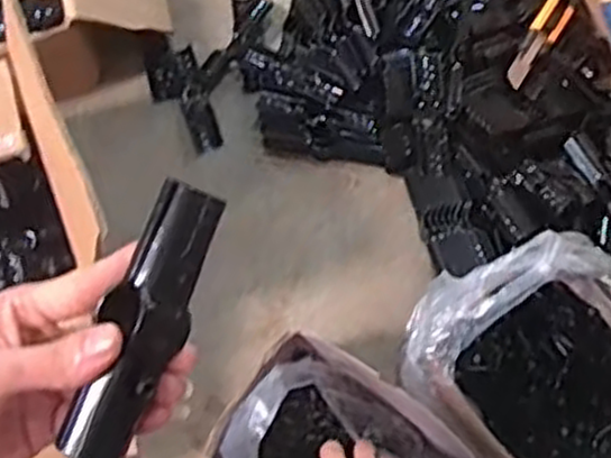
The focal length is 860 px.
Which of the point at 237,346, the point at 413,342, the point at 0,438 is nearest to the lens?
the point at 0,438

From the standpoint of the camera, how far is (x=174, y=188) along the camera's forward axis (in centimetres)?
38.4

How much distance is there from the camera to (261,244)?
0.920 meters

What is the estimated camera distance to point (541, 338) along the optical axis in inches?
32.52

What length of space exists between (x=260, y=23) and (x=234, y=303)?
0.330 metres

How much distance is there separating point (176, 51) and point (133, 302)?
0.652 m

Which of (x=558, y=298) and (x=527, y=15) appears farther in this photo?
(x=527, y=15)

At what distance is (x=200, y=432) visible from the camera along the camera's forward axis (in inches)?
32.99

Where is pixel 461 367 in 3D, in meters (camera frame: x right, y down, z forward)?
(0.141, 0.125, 0.799)

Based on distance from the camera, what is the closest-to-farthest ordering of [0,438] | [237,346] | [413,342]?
[0,438] → [413,342] → [237,346]

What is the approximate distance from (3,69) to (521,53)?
1.733ft

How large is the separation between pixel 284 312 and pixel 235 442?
20.4cm

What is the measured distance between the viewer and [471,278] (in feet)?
2.612

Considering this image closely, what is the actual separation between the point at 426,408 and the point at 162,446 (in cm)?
26.1

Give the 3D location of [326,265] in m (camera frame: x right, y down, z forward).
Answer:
(0.022, 0.038, 0.917)

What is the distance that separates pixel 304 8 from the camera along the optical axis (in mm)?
972

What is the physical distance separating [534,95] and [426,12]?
15.4 cm

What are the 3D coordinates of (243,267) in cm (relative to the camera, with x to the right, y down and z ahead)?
(-6.6, 4.0, 91.2)

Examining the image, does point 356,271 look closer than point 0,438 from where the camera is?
No

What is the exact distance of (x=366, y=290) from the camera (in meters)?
0.907

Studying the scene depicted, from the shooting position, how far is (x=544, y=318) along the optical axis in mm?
830

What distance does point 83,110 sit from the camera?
3.185 ft
